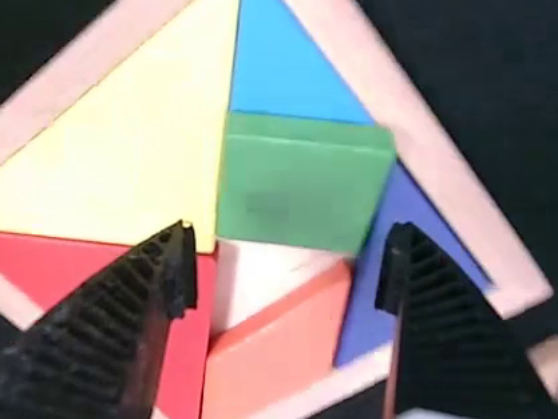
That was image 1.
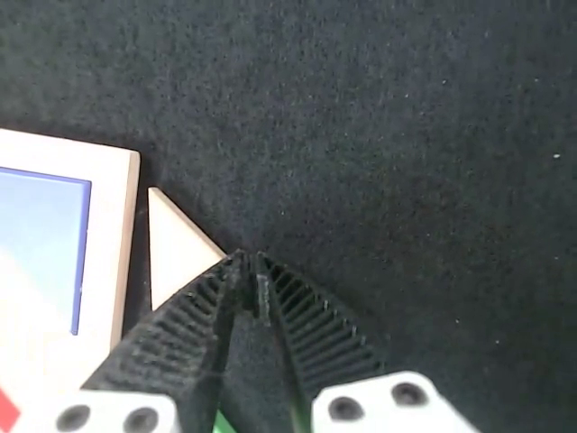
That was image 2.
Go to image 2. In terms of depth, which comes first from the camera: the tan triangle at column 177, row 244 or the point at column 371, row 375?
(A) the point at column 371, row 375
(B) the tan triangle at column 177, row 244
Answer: (A) the point at column 371, row 375
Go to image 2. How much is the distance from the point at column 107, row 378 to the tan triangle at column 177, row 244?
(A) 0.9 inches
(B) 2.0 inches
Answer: (B) 2.0 inches
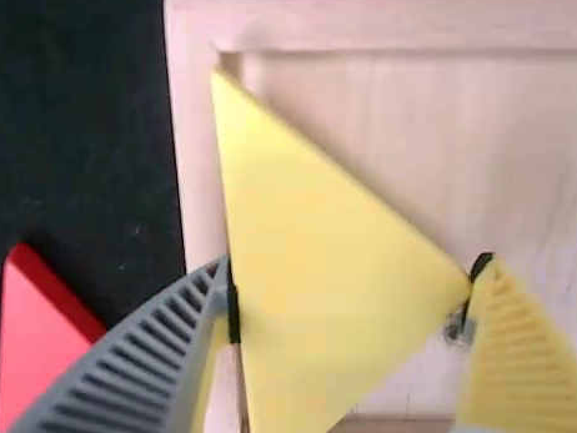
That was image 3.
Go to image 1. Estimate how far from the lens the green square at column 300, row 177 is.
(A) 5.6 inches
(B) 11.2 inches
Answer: (A) 5.6 inches
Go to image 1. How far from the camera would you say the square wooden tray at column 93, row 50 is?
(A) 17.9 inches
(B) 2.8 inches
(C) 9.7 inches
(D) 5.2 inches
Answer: (D) 5.2 inches
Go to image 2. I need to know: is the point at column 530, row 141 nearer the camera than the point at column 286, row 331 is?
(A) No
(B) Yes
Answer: (A) No
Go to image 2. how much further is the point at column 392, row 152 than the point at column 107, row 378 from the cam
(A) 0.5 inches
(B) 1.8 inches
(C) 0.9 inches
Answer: (B) 1.8 inches
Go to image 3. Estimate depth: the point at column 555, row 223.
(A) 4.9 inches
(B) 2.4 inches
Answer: (A) 4.9 inches
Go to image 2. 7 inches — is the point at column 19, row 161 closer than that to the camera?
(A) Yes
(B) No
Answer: (A) Yes
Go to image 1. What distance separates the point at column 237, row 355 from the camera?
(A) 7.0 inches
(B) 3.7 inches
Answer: (A) 7.0 inches
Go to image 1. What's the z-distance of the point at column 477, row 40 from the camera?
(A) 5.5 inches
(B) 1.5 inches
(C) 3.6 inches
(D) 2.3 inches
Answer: (A) 5.5 inches
